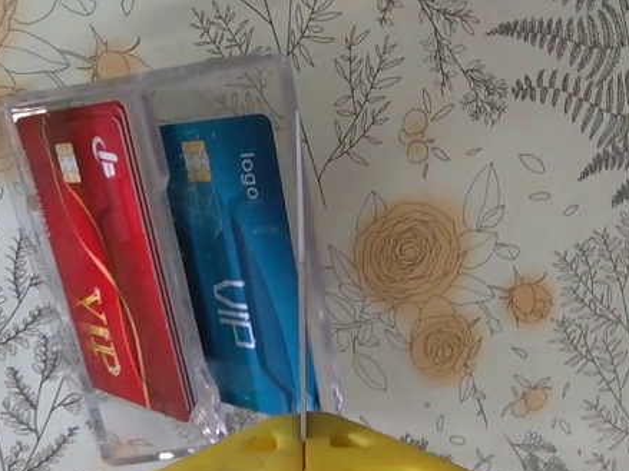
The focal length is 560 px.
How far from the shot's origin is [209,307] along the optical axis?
0.155 m

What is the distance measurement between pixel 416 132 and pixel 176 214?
0.092 meters

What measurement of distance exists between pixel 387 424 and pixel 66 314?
0.426 ft

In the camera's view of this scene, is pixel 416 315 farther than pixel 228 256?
Yes

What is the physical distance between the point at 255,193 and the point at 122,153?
3.4 centimetres

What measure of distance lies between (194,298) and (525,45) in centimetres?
14.5

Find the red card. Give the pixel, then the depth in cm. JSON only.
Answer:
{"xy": [112, 256], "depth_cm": 14.9}

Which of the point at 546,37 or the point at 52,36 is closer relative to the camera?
the point at 52,36

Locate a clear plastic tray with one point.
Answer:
(141, 85)

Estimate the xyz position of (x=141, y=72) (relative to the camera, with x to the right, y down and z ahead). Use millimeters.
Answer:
(-55, -52, 174)

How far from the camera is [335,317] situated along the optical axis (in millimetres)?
210

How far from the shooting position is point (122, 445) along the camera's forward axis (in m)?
0.204

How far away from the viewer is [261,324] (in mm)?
149

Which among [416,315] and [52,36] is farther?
[416,315]

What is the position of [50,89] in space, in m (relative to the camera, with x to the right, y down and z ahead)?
(-0.081, -0.045, 0.168)

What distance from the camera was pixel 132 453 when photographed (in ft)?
0.675

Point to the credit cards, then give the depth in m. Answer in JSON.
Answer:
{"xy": [229, 259], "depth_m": 0.147}

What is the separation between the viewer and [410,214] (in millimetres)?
206

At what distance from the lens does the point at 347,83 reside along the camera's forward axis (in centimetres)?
18.9

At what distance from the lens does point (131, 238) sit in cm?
14.3
